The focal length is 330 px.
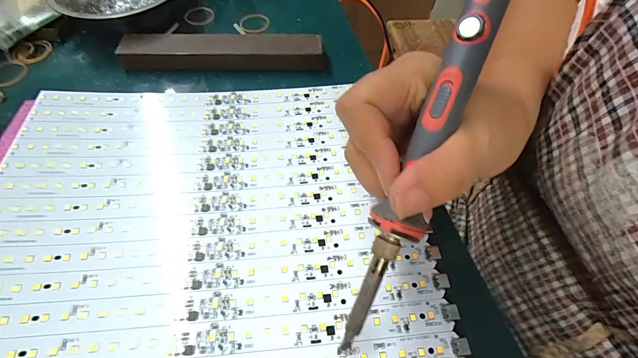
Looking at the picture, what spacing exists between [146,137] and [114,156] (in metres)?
0.027

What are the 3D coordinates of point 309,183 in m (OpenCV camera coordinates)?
(-0.007, 0.003, 0.234)

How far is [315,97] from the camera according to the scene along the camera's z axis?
0.937 ft

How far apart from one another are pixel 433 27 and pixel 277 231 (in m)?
0.732

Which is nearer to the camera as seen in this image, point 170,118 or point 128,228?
point 128,228

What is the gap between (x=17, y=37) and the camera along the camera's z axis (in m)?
0.323

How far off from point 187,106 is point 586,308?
32.9cm

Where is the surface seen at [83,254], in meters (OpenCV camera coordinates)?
(-0.143, 0.046, 0.200)

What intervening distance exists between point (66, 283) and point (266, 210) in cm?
12.2

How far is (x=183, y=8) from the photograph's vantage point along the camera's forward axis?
37.2cm

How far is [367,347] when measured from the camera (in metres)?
0.174

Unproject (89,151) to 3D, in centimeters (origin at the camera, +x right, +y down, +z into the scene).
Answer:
(-17.0, -2.0, 24.3)

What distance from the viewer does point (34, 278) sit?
190 millimetres

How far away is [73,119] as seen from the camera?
25.8 cm

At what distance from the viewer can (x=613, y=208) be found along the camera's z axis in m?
0.162

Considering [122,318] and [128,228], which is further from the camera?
[128,228]

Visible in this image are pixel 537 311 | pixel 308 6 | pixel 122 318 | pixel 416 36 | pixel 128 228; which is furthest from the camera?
pixel 416 36

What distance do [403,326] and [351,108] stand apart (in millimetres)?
120

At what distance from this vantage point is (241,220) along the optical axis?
0.713 feet

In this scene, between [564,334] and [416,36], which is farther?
[416,36]

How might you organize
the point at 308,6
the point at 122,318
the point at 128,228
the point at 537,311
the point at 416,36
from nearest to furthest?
1. the point at 122,318
2. the point at 128,228
3. the point at 537,311
4. the point at 308,6
5. the point at 416,36

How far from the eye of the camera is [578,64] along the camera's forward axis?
20.3cm

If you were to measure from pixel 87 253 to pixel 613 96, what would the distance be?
31.2 centimetres
